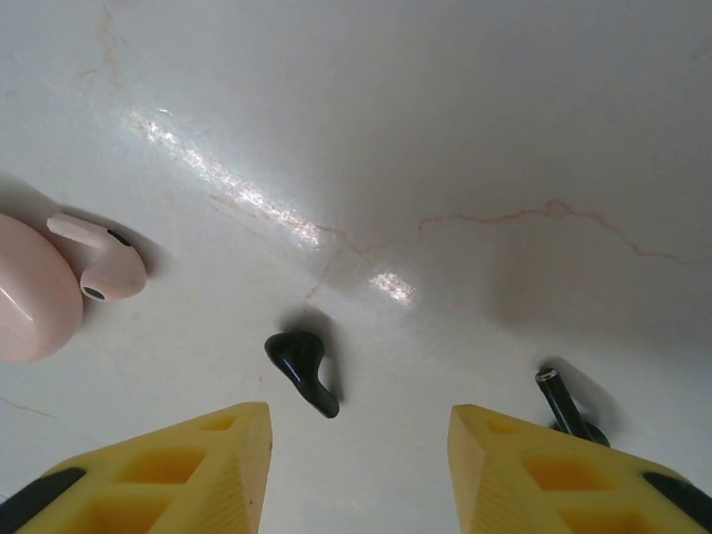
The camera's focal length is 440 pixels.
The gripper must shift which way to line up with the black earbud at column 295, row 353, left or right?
The answer is left.
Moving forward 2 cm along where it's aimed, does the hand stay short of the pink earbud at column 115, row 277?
Yes
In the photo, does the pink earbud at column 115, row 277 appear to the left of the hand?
Yes
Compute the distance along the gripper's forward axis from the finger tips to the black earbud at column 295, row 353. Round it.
Approximately 3 cm.
